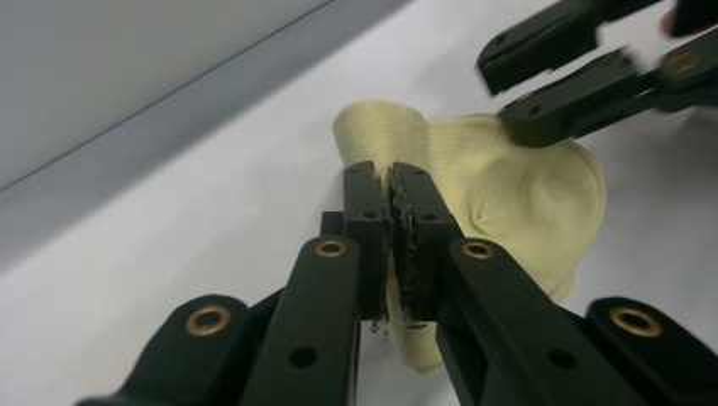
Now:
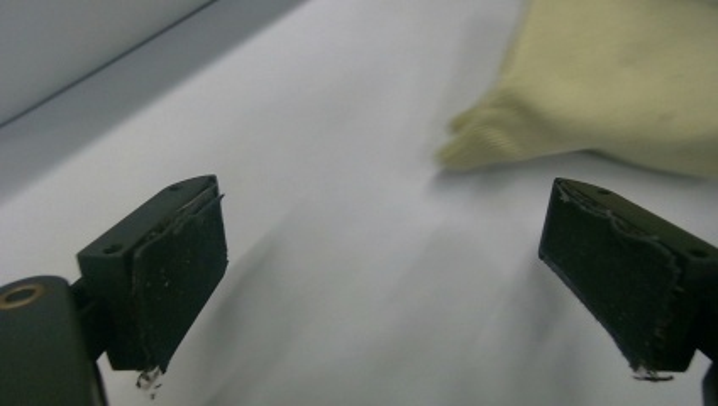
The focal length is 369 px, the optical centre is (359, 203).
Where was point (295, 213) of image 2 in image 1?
hidden
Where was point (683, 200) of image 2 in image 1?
[614, 274]
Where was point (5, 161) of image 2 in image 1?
[10, 225]
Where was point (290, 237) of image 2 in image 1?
hidden
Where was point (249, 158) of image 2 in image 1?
[253, 228]
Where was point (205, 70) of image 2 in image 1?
[209, 137]
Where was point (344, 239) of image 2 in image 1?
hidden
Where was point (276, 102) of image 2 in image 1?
[277, 173]
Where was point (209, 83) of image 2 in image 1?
[213, 151]
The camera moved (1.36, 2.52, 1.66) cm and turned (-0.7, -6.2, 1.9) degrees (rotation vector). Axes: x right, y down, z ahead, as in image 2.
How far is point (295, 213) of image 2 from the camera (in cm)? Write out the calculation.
Same point in image 1: hidden, so can't triangulate
Estimated depth ~ 12.1 cm
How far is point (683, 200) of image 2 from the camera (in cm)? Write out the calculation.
Same point in image 1: (614, 274)
Lens distortion: small
With the camera's turn undone = (614, 274) rotated by (0.7, 6.2, -1.9) degrees = (680, 265)
Disparity in y = 265 - 200 = 65 px
Pixels from centre = 265 - 203 = 62 px
Depth = (focal length * move down - pixels from centre * move ahead) / disparity = (369 * 2.52 - 62 * 1.66) / 65 = (929.88 - 102.92) / 65 = 826.96 / 65 = 12.7 cm
